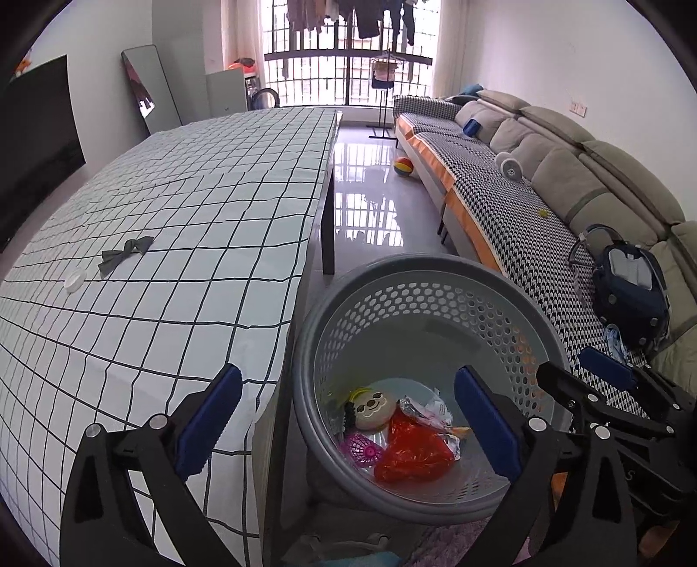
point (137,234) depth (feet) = 1
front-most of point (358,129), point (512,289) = point (512,289)
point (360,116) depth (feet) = 10
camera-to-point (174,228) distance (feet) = 1
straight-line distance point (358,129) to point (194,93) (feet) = 7
